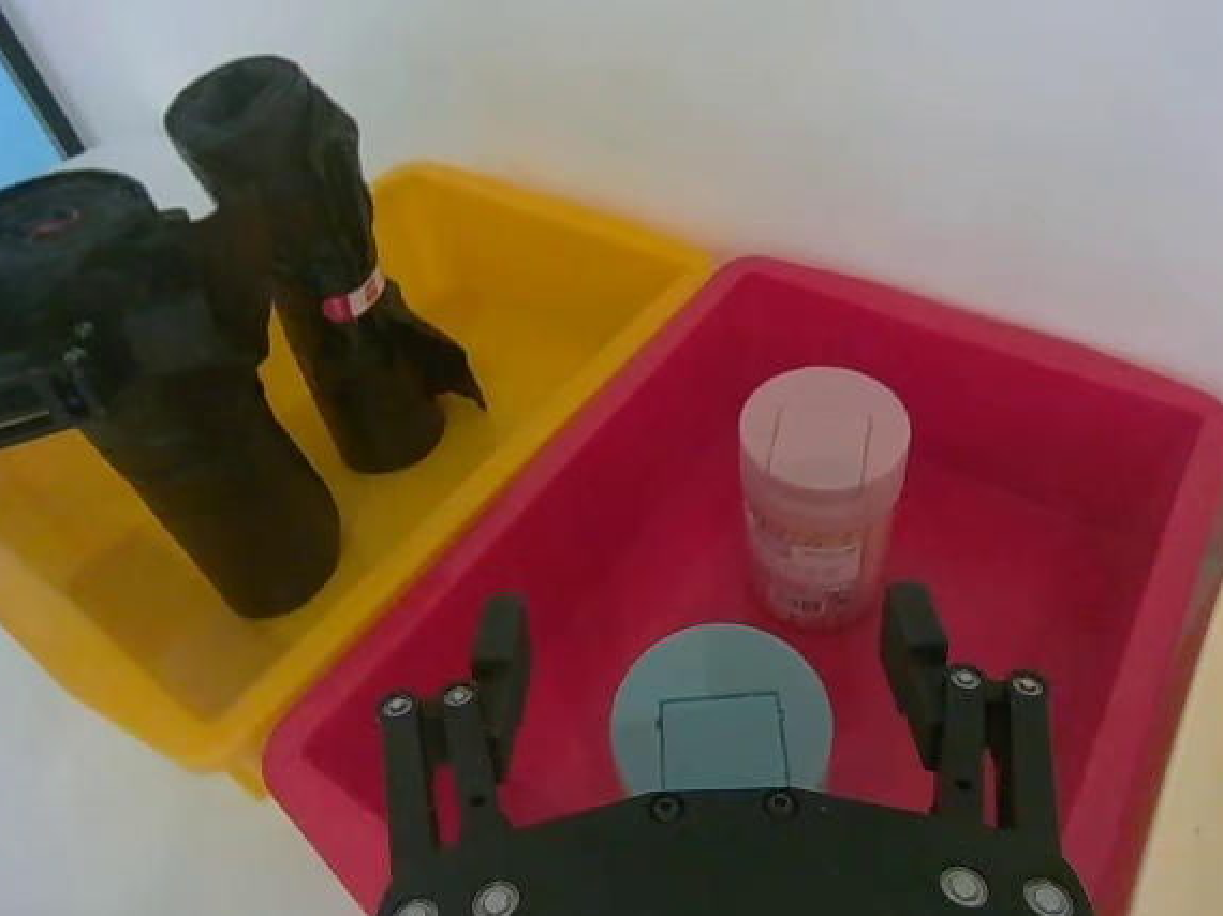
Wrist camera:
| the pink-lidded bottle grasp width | 43 millimeters |
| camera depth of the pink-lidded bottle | 243 millimeters |
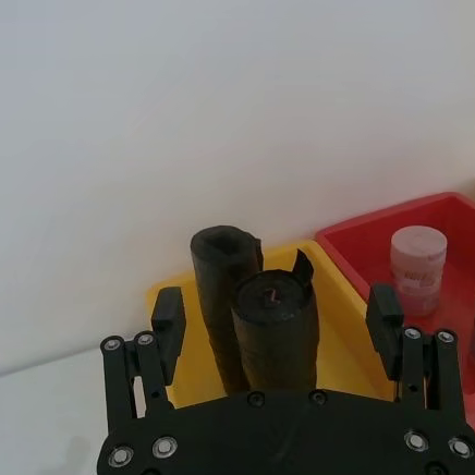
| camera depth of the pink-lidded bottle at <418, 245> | 390 millimeters |
